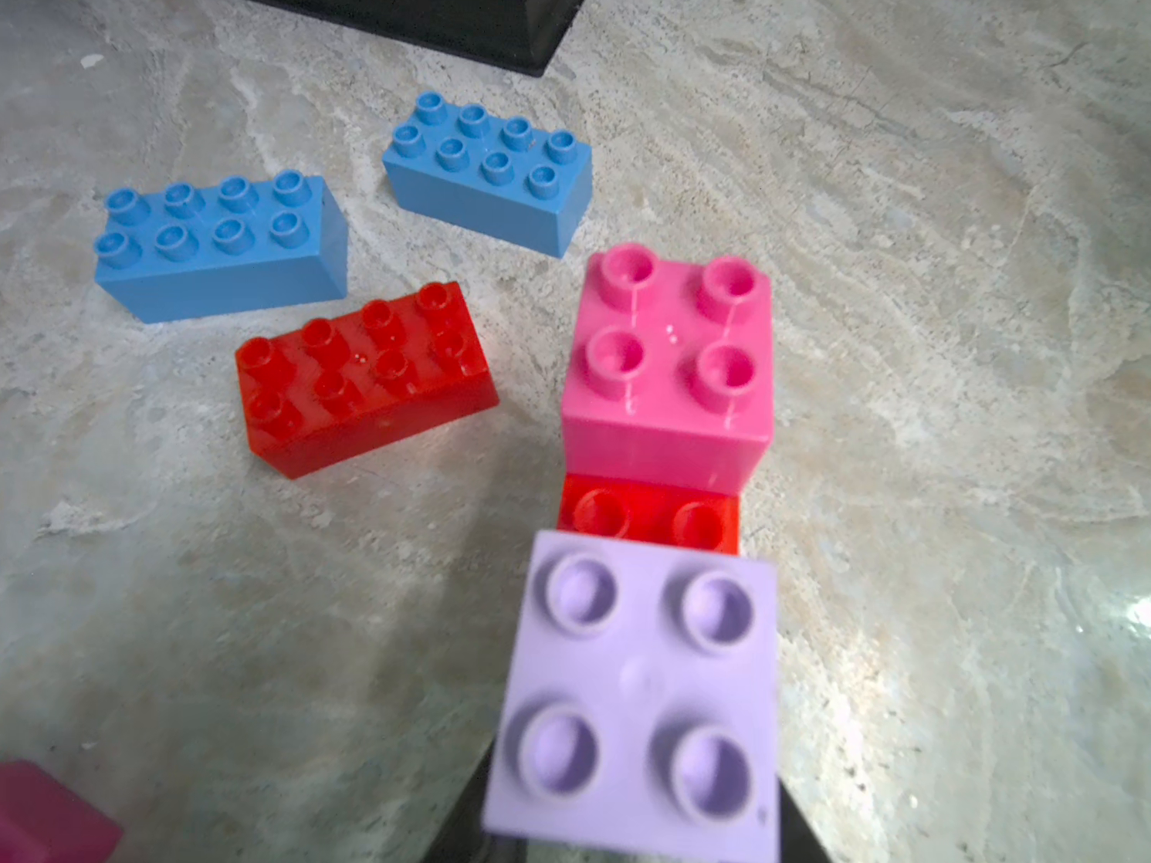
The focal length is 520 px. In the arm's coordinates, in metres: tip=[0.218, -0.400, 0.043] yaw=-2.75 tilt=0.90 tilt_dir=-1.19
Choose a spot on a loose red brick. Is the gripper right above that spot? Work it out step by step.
Loose red brick: pixel (363, 379)
Where the gripper would land: (618, 751)
Error right in the picture ≈ -0.069 m
Error up in the picture ≈ 0.085 m
Picture right, in the arm's axes = (cos(yaw), sin(yaw)) = (cos(-2.75), sin(-2.75)) = (-0.924, -0.382)
Picture up, in the arm's axes = (-sin(yaw), cos(yaw)) = (0.382, -0.924)
Move = error right × picture right + error up × picture up = -0.069 × (-0.924, -0.382) + 0.085 × (0.382, -0.924) = (0.096, -0.052) m
New position = tip + move = (0.218, -0.400) + (0.096, -0.052) = (0.314, -0.452) m
Distance to move = √(0.096² + (-0.052)²) = 0.109 m
Lined up (within 0.02 m)? 0.109 ≥ 0.02, so no
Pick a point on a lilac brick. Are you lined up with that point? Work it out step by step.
Lilac brick: pixel (641, 692)
Where the gripper would land: (618, 751)
Error right in the picture ≈ 0.003 m
Error up in the picture ≈ 0.009 m
Picture right, in the arm's axes = (cos(yaw), sin(yaw)) = (cos(-2.75), sin(-2.75)) = (-0.924, -0.382)
Picture up, in the arm's axes = (-sin(yaw), cos(yaw)) = (0.382, -0.924)
Move = error right × picture right + error up × picture up = 0.003 × (-0.924, -0.382) + 0.009 × (0.382, -0.924) = (0.001, -0.009) m
New position = tip + move = (0.218, -0.400) + (0.001, -0.009) = (0.219, -0.409) m
Distance to move = √(0.001² + (-0.009)²) = 0.009 m
Lined up (within 0.02 m)? 0.009 < 0.02, so yes
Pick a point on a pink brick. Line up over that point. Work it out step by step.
Pink brick: pixel (668, 370)
Where the gripper would land: (618, 751)
Error right in the picture ≈ 0.007 m
Error up in the picture ≈ 0.048 m
Picture right, in the arm's axes = (cos(yaw), sin(yaw)) = (cos(-2.75), sin(-2.75)) = (-0.924, -0.382)
Picture up, in the arm's axes = (-sin(yaw), cos(yaw)) = (0.382, -0.924)
Move = error right × picture right + error up × picture up = 0.007 × (-0.924, -0.382) + 0.048 × (0.382, -0.924) = (0.012, -0.047) m
New position = tip + move = (0.218, -0.400) + (0.012, -0.047) = (0.230, -0.447) m
Distance to move = √(0.012² + (-0.047)²) = 0.049 m
Lined up before moving (within 0.02 m)? 0.049 ≥ 0.02, so no
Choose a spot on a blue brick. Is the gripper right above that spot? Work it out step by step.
Blue brick: pixel (218, 244)
Where the gripper would land: (618, 751)
Error right in the picture ≈ -0.116 m
Error up in the picture ≈ 0.123 m
Picture right, in the arm's axes = (cos(yaw), sin(yaw)) = (cos(-2.75), sin(-2.75)) = (-0.924, -0.382)
Picture up, in the arm's axes = (-sin(yaw), cos(yaw)) = (0.382, -0.924)
Move = error right × picture right + error up × picture up = -0.116 × (-0.924, -0.382) + 0.123 × (0.382, -0.924) = (0.154, -0.069) m
New position = tip + move = (0.218, -0.400) + (0.154, -0.069) = (0.372, -0.469) m
Distance to move = √(0.154² + (-0.069)²) = 0.169 m
Lined up (within 0.02 m)? 0.169 ≥ 0.02, so no
